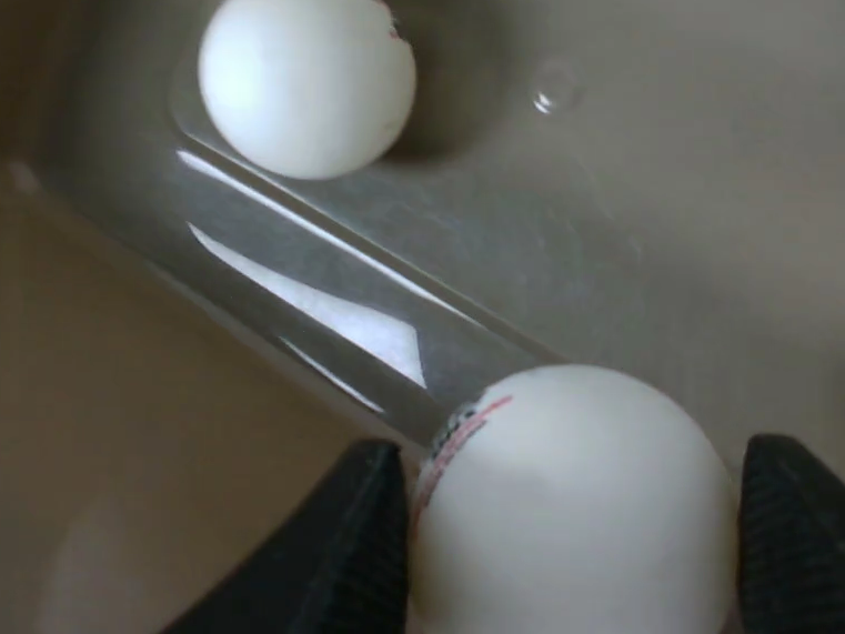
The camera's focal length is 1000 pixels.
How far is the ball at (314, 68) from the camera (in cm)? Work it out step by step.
Physical size ~ 3.7 cm
Edge pixels: (214, 124), (394, 25)
Size in pixels = sqrt((394 - 214)**2 + (124 - 25)**2) = 205 px
Depth = focal length * physical size / size in pixels = 1000 * 3.7 / 205 = 18.0 cm
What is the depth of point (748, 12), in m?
0.183
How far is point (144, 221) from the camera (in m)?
0.230
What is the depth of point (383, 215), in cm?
21.0
